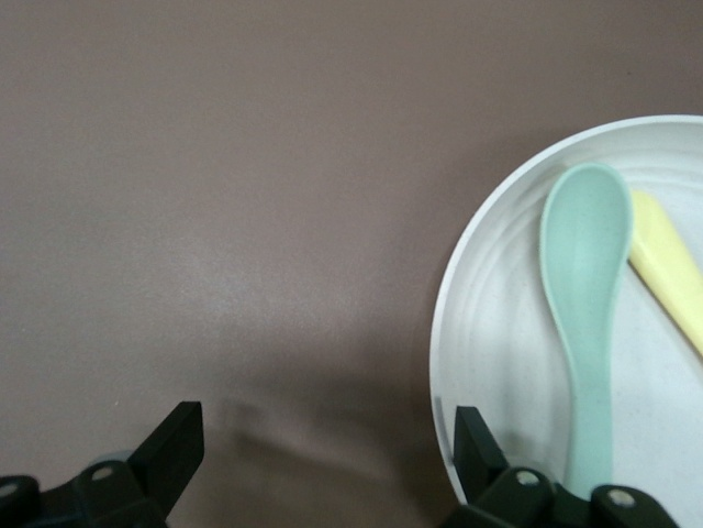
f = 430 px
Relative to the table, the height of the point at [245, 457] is 0.00 m.
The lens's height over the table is 0.19 m.
